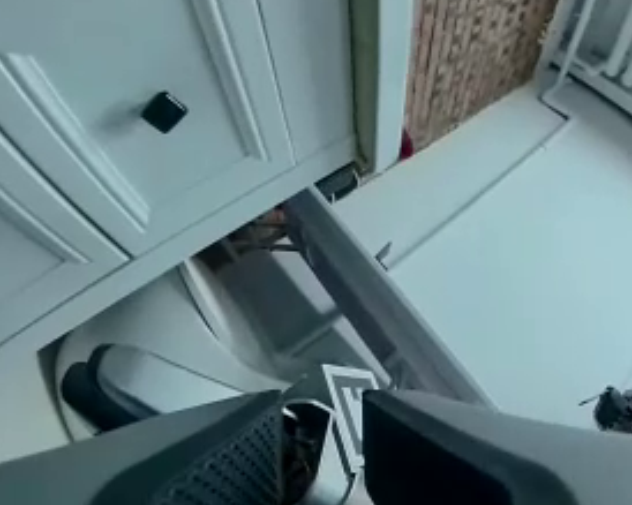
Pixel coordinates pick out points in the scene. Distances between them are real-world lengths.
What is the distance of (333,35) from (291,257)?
1055 millimetres

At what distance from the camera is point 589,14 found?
119.5 cm

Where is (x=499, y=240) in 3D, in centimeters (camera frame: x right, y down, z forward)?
(71.7, -3.7, 126.2)

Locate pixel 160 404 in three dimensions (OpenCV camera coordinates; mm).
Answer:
(-71, 70, 148)

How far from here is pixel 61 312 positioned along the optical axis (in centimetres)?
35.9

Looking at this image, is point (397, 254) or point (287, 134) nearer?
point (287, 134)

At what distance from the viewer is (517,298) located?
45.72 inches

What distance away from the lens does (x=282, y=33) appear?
27.2cm

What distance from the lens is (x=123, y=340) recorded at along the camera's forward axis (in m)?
0.683

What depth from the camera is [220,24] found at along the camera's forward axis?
0.233 m

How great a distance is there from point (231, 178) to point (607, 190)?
169.1 cm

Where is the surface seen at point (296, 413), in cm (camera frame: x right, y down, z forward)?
(-1.2, 9.6, 19.8)

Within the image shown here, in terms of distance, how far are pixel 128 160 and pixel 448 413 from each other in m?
0.307

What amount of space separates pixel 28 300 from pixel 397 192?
131.2 cm

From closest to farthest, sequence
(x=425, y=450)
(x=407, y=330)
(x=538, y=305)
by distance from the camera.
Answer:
(x=425, y=450) < (x=407, y=330) < (x=538, y=305)

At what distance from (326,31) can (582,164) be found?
1633 millimetres

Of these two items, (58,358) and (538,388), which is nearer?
(58,358)

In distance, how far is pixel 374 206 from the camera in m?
1.401

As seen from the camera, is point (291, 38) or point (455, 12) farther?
point (455, 12)

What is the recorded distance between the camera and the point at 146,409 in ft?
0.472

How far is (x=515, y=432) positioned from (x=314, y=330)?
1164 millimetres

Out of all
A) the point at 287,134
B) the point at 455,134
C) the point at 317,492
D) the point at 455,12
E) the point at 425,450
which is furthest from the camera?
the point at 455,134

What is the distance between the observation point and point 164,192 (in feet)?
1.092
